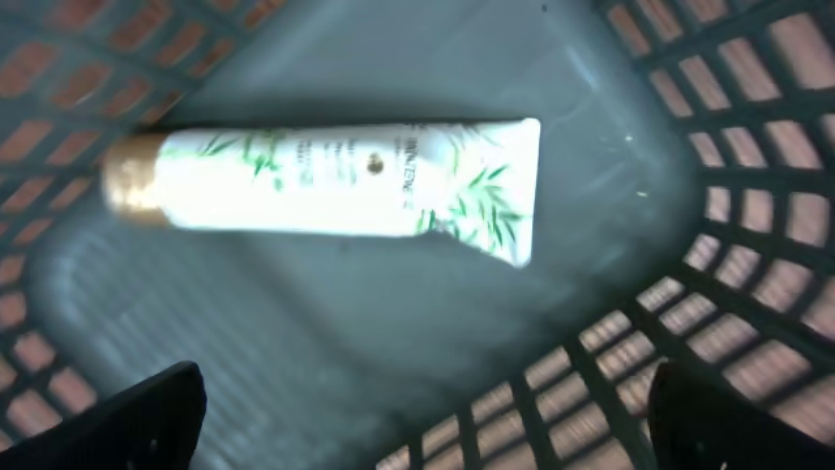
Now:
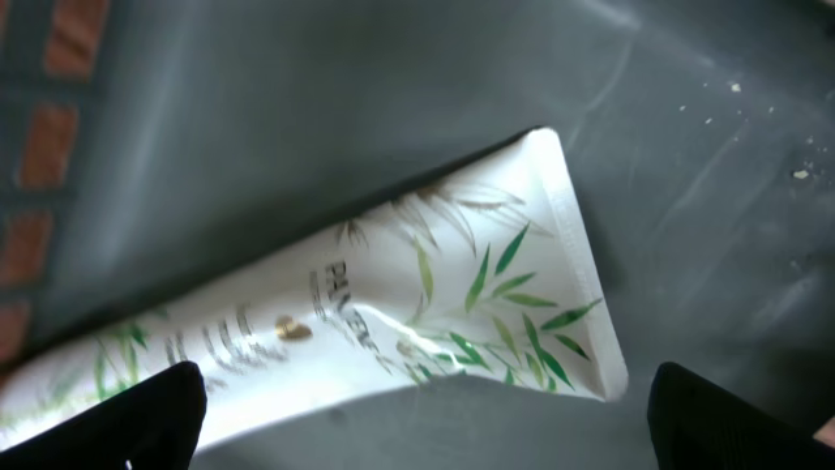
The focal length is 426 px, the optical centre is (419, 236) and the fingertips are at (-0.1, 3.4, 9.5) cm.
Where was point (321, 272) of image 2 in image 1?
[403, 138]
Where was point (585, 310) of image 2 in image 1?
[521, 216]
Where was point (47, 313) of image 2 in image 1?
[183, 108]
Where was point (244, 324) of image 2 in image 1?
[351, 149]
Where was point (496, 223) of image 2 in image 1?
[496, 155]
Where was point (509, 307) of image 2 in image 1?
[488, 198]
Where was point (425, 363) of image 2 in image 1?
[438, 209]
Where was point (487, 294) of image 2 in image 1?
[480, 186]
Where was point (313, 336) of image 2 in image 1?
[383, 172]
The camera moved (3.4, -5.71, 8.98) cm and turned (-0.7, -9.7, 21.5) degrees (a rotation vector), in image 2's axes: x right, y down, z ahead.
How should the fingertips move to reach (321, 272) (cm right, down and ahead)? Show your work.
In image 1: (403, 138)
Lens distortion: small
Corrected for the turn = (403, 138) rotated by (0.7, 9.7, -21.5) degrees = (438, 132)
Shift in y = 132 − 272 = -140 px
Pixels from centre = 132 − 236 = -104 px
Depth = (focal length × move down − pixels from centre × move ahead) ÷ shift = (426 × (-5.71) − (-104) × 8.98) ÷ (-140) = (-2432.46 − (-933.92)) ÷ (-140) = -1498.54 ÷ (-140) = 10.7 cm
Right of the camera = (x − centre x) × depth ÷ focal length = (321 − 419) × 10.7 ÷ 426 = -2.5 cm
Down from the camera = (y − centre y) × depth ÷ focal length = (272 − 236) × 10.7 ÷ 426 = 0.9 cm
From the fingertips = (right, down, depth) − fingertips = (-2.5, 0.9, 10.7) − (-0.1, 3.4, 9.5) = (-2.4, -2.5, 1.2) cm
Would the fingertips close on that exact spot? no
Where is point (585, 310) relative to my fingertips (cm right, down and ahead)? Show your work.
In image 1: (521, 216)
Lens distortion: small
Corrected for the turn = (521, 216) rotated by (0.7, 9.7, -21.5) degrees = (583, 158)
Shift in y = 158 − 310 = -152 px
Pixels from centre = 158 − 236 = -78 px
Depth = (focal length × move down − pixels from centre × move ahead) ÷ shift = (426 × (-5.71) − (-78) × 8.98) ÷ (-152) = (-2432.46 − (-700.44)) ÷ (-152) = -1732.02 ÷ (-152) = 11.4 cm
Right of the camera = (x − centre x) × depth ÷ focal length = (585 − 419) × 11.4 ÷ 426 = 4.4 cm
Down from the camera = (y − centre y) × depth ÷ focal length = (310 − 236) × 11.4 ÷ 426 = 2.0 cm
From the fingertips = (right, down, depth) − fingertips = (4.4, 2.0, 11.4) − (-0.1, 3.4, 9.5) = (4.5, -1.4, 1.9) cm
Would the fingertips close on that exact spot? no
